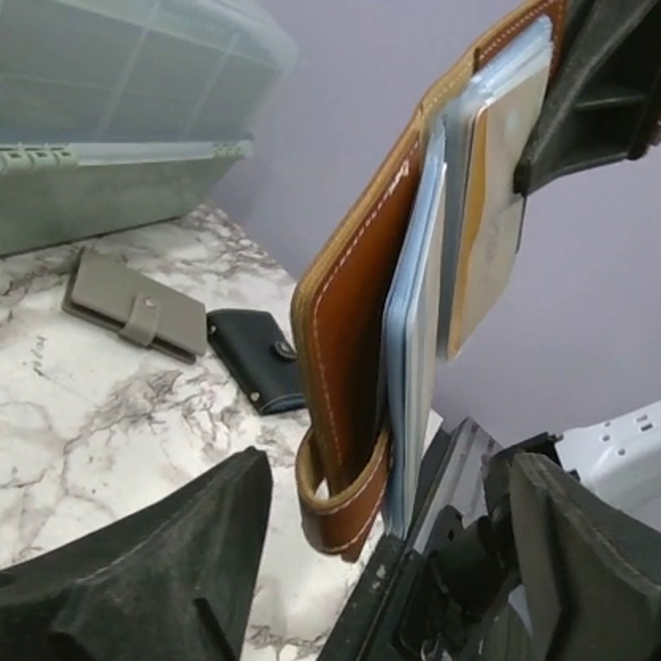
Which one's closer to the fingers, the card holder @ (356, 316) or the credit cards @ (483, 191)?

The card holder.

